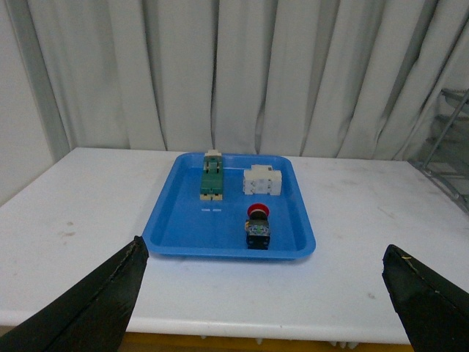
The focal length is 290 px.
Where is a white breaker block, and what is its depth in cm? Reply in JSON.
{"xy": [262, 180], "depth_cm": 58.9}
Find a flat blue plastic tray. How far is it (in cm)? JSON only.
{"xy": [183, 220], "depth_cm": 53.0}
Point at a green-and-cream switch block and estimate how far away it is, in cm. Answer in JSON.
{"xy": [212, 178], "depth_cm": 59.9}
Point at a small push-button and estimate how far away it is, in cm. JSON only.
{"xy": [257, 226], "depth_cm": 46.1}
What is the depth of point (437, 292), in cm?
7.5
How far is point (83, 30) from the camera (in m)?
0.604
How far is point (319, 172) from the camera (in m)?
0.699
